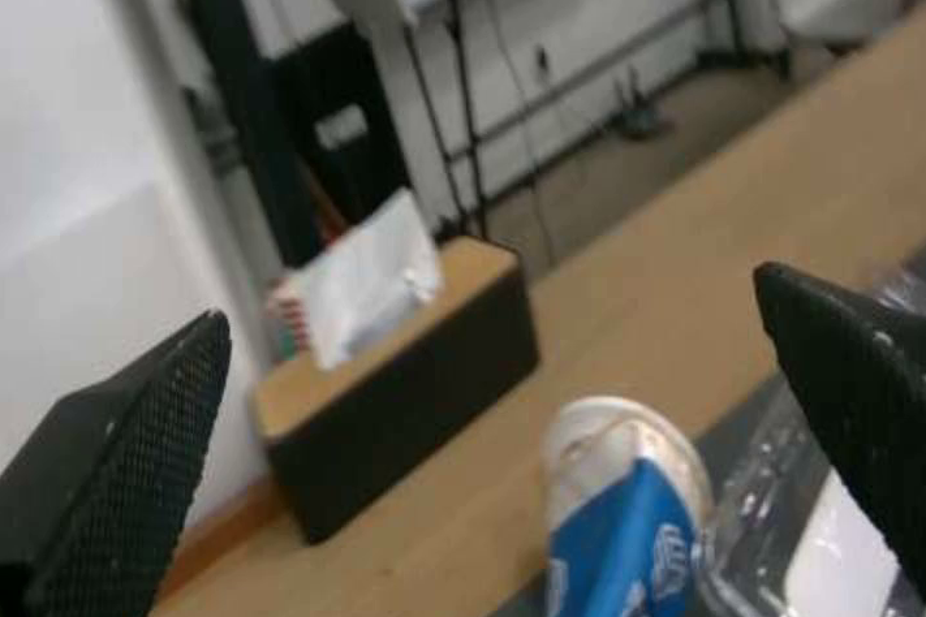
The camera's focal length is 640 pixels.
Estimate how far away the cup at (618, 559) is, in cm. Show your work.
True size ≈ 7.4 cm
Edge pixels: (547, 547), (694, 572)
Size in pixels = √((694 − 547)² + (572 − 547)²) = 149 px
Distance = focal length × true size / size in pixels = 640 × 7.4 / 149 = 31.8 cm
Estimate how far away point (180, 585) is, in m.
0.501
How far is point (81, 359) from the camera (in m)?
0.472
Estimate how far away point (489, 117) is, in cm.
273.8
